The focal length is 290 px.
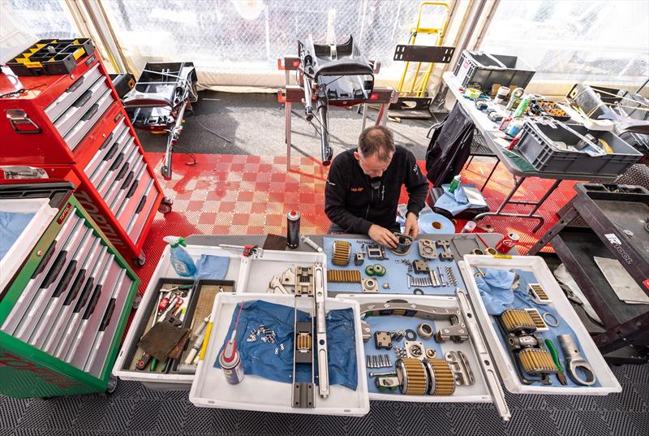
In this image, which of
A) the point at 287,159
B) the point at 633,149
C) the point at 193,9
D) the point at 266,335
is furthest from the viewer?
the point at 193,9

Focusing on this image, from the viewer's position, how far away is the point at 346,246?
173cm

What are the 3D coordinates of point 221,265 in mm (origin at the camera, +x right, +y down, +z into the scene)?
(-578, 265, 1657)

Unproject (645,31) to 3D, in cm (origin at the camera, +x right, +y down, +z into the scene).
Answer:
(491, -285, 450)

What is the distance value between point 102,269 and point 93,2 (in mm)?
4119

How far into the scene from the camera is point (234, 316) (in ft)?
4.35

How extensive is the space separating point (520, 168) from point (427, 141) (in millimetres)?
1984

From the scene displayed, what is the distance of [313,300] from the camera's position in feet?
4.53

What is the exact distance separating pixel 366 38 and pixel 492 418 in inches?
194

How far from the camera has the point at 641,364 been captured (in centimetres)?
216

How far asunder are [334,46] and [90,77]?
1.75 metres

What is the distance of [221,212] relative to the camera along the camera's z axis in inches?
122

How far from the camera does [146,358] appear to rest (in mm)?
1290

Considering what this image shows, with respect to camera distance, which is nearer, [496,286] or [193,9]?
[496,286]

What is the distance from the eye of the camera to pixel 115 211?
2.15 meters

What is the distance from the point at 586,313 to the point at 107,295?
3.34 meters

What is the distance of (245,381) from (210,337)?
231mm

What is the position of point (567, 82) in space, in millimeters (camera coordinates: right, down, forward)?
(4136, -2306, 5012)

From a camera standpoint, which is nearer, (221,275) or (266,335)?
(266,335)

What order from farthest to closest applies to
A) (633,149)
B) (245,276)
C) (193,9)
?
(193,9)
(633,149)
(245,276)

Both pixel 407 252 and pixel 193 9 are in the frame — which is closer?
pixel 407 252

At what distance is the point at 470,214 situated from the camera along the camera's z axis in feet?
10.4

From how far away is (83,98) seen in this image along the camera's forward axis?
1824mm
